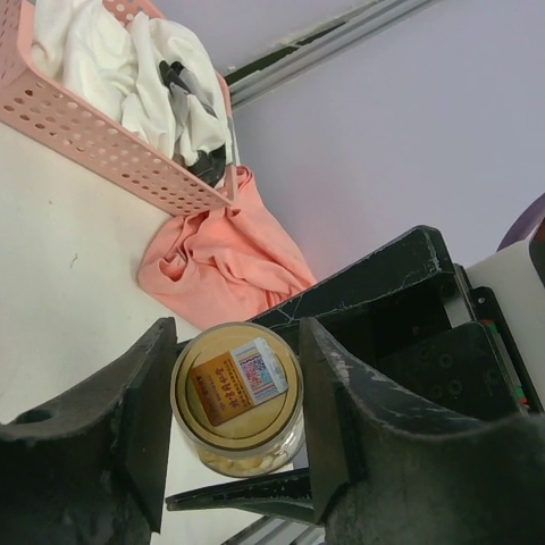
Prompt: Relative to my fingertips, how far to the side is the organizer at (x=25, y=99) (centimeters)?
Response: Something like 18.0 cm left.

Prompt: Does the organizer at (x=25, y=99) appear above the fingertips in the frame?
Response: Yes.

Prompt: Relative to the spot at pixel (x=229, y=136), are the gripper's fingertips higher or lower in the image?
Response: The gripper's fingertips are lower in the image.

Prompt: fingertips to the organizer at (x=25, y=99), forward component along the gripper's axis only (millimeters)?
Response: The organizer at (x=25, y=99): 268 mm.

